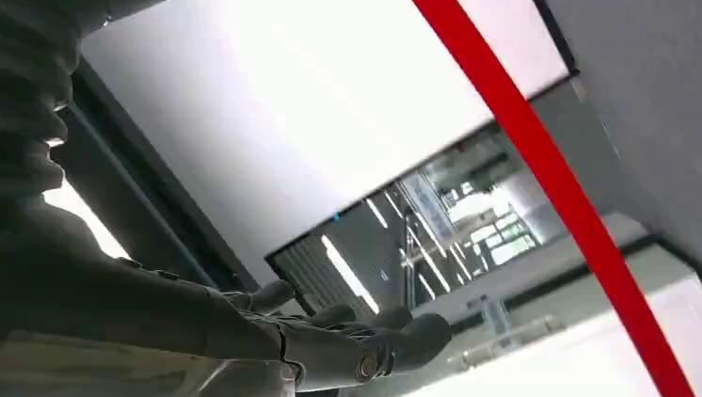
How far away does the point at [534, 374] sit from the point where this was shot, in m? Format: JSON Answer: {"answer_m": 2.66}
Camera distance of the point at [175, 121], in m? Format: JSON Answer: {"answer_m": 2.80}
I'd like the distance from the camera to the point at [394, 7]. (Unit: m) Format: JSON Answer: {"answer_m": 2.39}
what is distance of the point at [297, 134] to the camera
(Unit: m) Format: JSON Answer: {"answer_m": 2.75}
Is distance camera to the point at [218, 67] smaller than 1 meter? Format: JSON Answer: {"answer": false}
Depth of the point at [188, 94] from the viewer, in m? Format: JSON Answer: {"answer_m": 2.71}
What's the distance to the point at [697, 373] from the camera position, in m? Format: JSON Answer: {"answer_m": 2.49}
